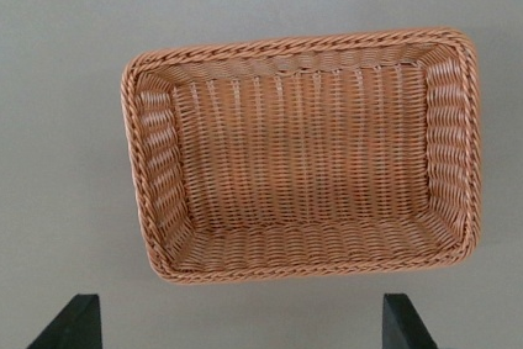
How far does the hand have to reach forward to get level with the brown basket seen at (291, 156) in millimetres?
364 millimeters.
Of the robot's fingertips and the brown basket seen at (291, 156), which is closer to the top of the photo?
The brown basket seen at (291, 156).
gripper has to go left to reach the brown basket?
No.
